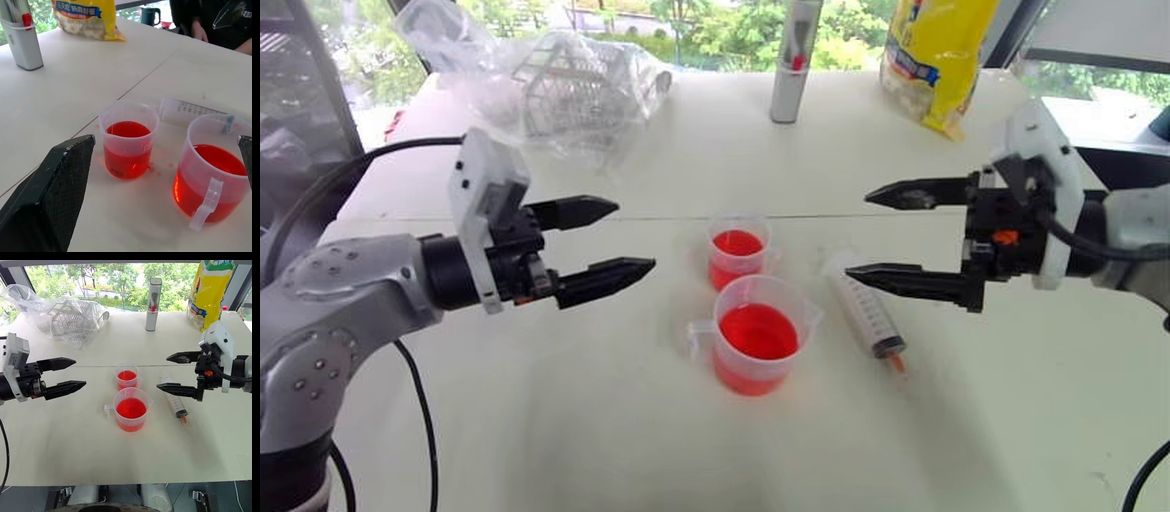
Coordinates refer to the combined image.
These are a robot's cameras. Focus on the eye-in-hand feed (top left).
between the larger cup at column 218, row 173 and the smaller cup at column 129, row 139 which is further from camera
The smaller cup lies farther out.
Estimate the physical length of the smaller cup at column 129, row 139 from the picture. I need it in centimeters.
Best guess, 10.5 cm.
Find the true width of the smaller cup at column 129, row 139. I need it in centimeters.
Looks like 6.3 cm.
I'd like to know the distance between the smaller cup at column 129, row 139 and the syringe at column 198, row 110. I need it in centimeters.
About 17.6 cm, straight-line.
